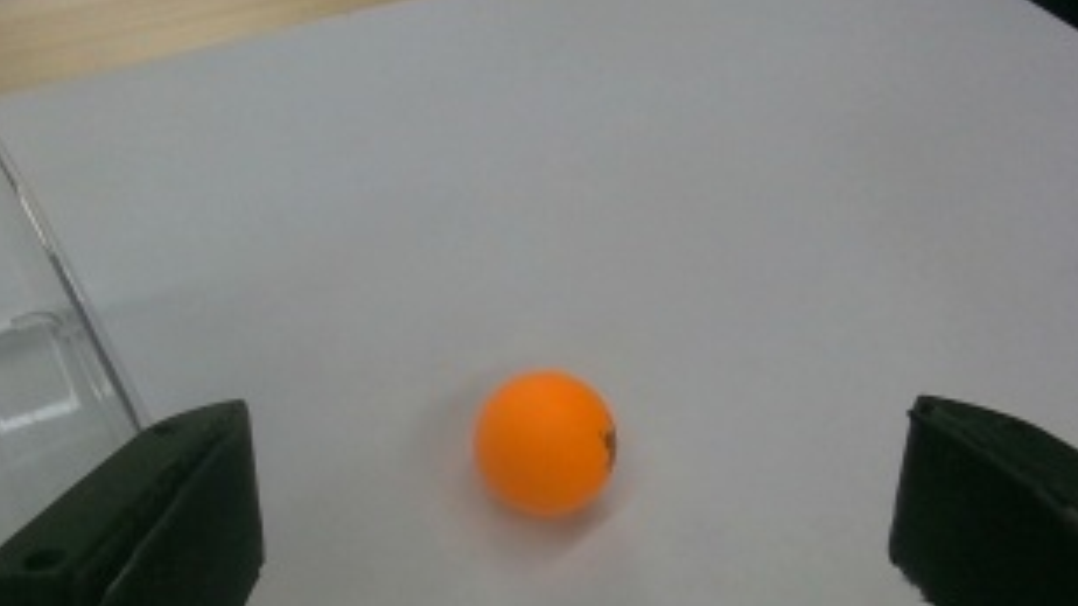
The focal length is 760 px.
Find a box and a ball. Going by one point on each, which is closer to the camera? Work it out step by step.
Box: pixel (57, 264), depth ≈ 24.3 cm
Ball: pixel (547, 443), depth ≈ 19.8 cm
Comparison: 19.8 < 24.3
Answer: ball
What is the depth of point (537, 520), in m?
0.223
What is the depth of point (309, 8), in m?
0.365
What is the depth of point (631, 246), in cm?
29.3
